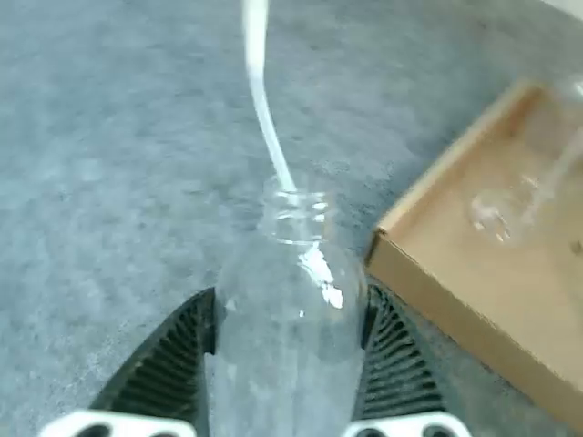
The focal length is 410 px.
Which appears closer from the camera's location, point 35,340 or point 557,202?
point 35,340

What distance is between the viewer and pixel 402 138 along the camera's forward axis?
27.5 cm

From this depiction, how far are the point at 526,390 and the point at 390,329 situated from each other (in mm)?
122

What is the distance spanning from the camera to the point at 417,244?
0.230m

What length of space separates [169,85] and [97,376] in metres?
0.198

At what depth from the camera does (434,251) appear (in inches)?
8.98

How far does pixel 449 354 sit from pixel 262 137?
170 mm

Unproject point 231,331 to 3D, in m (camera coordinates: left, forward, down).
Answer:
(0.021, 0.122, 0.033)

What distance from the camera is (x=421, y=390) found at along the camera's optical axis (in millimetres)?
84

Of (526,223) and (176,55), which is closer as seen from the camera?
(526,223)

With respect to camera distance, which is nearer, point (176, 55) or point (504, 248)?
point (504, 248)

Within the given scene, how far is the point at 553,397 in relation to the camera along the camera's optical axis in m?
0.173

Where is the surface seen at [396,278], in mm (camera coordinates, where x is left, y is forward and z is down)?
(-47, 202, 29)

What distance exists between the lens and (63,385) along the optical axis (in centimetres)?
18.7

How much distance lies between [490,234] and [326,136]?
118 mm

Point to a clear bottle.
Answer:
(287,274)

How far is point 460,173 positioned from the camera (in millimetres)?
254

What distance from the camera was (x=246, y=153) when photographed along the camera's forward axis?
264 mm
